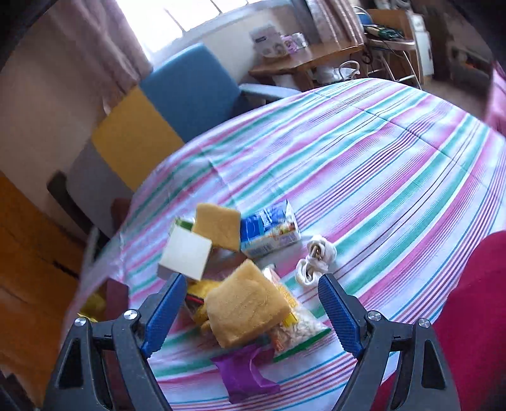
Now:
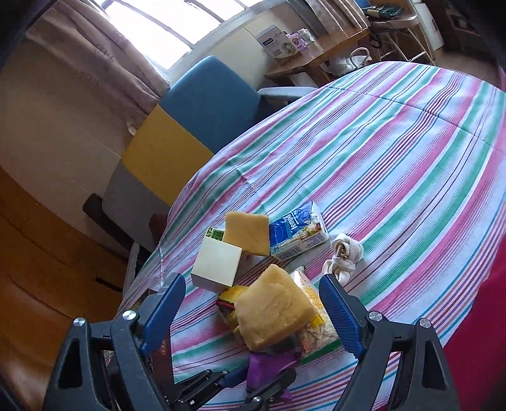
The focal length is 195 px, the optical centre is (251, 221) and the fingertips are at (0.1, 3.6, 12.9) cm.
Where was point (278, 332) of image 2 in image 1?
[253, 330]
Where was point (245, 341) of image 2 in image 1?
[216, 338]
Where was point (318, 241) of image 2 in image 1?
[291, 240]
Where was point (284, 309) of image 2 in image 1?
[259, 307]
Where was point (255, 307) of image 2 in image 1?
[228, 304]
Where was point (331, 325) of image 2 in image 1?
[304, 324]
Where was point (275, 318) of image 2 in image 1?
[251, 316]
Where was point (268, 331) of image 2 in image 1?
[243, 329]
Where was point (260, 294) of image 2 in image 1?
[234, 290]
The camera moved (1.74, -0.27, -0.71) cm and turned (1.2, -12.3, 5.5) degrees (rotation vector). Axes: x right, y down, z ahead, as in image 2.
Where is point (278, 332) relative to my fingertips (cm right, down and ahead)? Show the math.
In image 1: (253, 330)
Lens distortion: significant, but it mostly cancels in the depth
Without the rotation = (253, 330) rotated by (-1.2, 12.3, -5.5) degrees = (307, 336)
Disparity in x = 307 − 278 = 29 px
Pixels from centre = 307 − 251 = 56 px
Depth = (focal length × move right − pixels from centre × move ahead) / disparity = (195 × 1.74 − 56 × (-0.71)) / 29 = (339.3 − (-39.76)) / 29 = 379.06 / 29 = 13.1 cm
Right of the camera ≈ 2.1 cm
Down from the camera ≈ 8.5 cm
From the fingertips = (right, down, depth) − fingertips = (2.1, 8.5, 13.1) − (0.1, 3.6, 12.9) = (2.0, 4.9, 0.2) cm
Is that point where the fingertips would close? no
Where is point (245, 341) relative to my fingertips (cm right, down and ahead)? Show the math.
In image 1: (216, 338)
Lens distortion: too large to triangulate
Depth ≈ 15.7 cm
Right of the camera ≈ -0.5 cm
Down from the camera ≈ 11.2 cm
From the fingertips = (right, down, depth) − fingertips = (-0.5, 11.2, 15.7) − (0.1, 3.6, 12.9) = (-0.6, 7.6, 2.8) cm
Is that point where the fingertips would close? no
